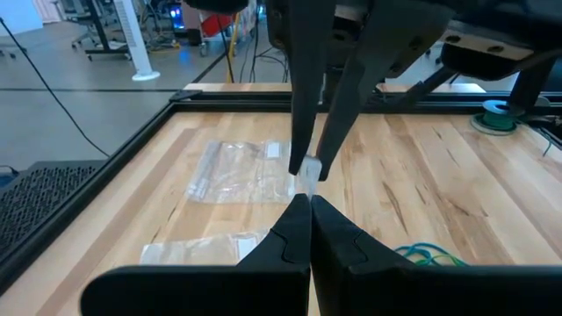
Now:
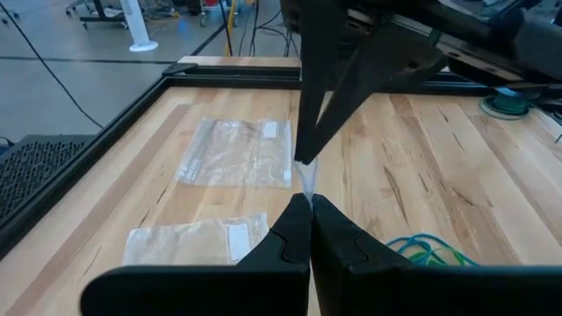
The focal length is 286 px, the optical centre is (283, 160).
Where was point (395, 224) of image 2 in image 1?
[395, 234]
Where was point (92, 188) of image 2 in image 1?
[105, 208]
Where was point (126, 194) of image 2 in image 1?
[138, 213]
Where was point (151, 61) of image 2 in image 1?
[153, 90]
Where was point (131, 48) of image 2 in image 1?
[133, 78]
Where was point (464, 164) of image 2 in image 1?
[459, 177]
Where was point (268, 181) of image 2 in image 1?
[273, 197]
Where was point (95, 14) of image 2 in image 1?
[100, 47]
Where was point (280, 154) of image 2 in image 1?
[283, 173]
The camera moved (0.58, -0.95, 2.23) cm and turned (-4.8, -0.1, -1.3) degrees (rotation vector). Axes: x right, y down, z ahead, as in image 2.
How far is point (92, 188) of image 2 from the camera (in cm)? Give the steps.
In image 1: (105, 208)
Lens distortion: small
With the camera's turn undone = (105, 208) rotated by (4.8, 0.1, 1.3) degrees = (107, 180)
Parallax in x = 107 - 92 = 15 px
Pixels from centre = 107 - 283 = -176 px
Depth = (focal length · move right - pixels from centre · move ahead) / parallax = (286 · 0.58 - (-176) · 2.23) / 15 = (165.88 - (-392.48)) / 15 = 558.36 / 15 = 37.2 cm
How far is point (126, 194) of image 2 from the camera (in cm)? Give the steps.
In image 1: (138, 213)
Lens distortion: small
With the camera's turn undone = (138, 213) rotated by (4.8, 0.1, 1.3) degrees = (139, 185)
Parallax in x = 139 - 126 = 13 px
Pixels from centre = 139 - 283 = -144 px
Depth = (focal length · move right - pixels from centre · move ahead) / parallax = (286 · 0.58 - (-144) · 2.23) / 13 = (165.88 - (-321.12)) / 13 = 487 / 13 = 37.5 cm
